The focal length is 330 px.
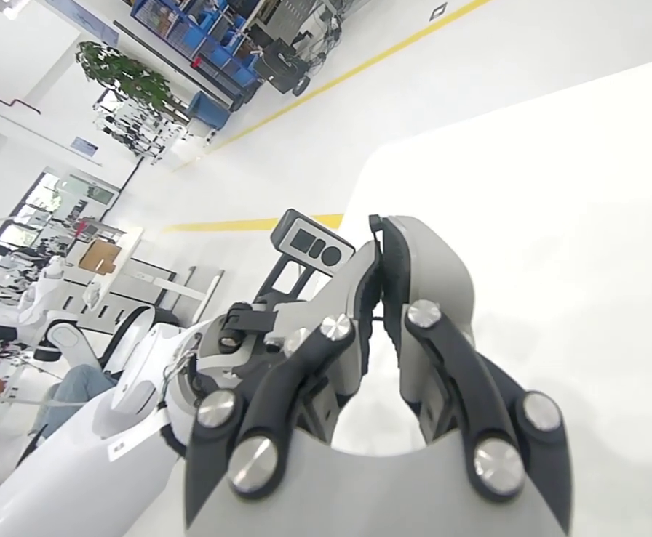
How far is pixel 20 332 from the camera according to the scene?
2.39 meters

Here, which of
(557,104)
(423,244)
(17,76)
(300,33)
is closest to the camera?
(423,244)

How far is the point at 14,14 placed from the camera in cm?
504.5

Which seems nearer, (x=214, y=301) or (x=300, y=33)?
(x=214, y=301)

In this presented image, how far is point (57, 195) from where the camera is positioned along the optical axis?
5.73 m

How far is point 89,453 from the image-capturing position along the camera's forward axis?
0.902 feet

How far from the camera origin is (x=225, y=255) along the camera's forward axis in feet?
9.97

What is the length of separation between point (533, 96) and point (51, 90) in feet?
22.64

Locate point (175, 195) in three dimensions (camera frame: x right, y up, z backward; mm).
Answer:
(-2173, 1138, -5222)

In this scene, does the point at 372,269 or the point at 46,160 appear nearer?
the point at 372,269

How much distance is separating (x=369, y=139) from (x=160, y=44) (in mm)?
4116

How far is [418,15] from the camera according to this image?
226.9cm

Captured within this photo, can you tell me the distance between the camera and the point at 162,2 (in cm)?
406.4

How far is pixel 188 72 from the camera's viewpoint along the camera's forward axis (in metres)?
4.83

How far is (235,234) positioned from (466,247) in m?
2.89

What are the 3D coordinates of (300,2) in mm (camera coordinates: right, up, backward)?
(-275, 3104, -3550)

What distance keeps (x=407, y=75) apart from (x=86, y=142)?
5836 millimetres

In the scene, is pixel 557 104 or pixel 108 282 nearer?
pixel 557 104

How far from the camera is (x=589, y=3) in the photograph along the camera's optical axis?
1.16m

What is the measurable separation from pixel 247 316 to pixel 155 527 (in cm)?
250.6

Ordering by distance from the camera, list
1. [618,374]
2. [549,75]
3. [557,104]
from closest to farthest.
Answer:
[618,374]
[557,104]
[549,75]

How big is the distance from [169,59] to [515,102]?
504.6 cm

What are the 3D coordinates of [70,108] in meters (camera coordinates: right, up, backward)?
(-3.910, 2.578, -5.652)
